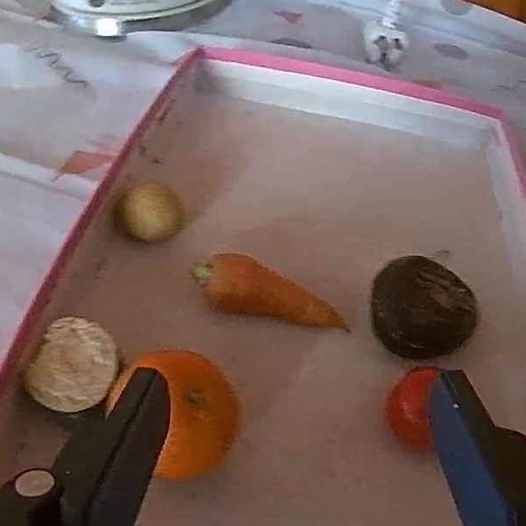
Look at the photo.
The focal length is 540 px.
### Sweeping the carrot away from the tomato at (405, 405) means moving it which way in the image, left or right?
left

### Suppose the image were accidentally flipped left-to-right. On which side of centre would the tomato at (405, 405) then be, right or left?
left

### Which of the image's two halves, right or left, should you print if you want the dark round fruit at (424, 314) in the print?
right

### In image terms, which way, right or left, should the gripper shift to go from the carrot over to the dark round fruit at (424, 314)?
right

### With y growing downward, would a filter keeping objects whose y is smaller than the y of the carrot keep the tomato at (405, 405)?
no

